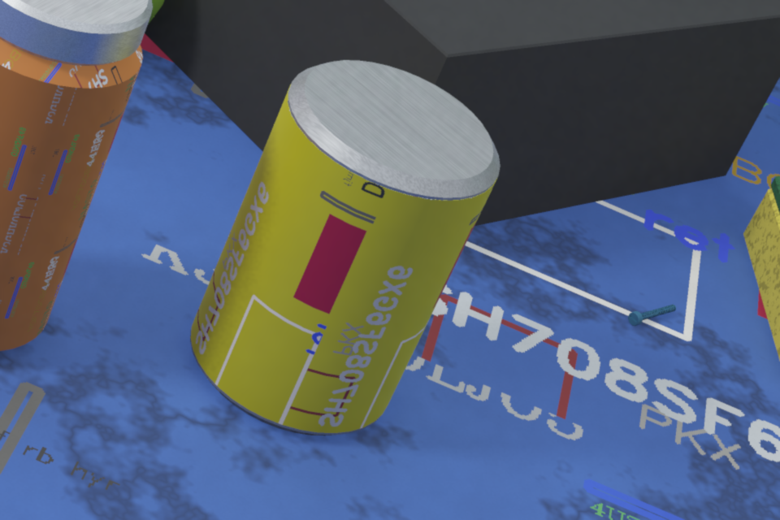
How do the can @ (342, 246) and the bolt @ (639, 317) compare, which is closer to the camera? The can
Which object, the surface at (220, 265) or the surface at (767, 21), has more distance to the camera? The surface at (767, 21)
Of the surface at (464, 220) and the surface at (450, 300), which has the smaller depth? The surface at (464, 220)
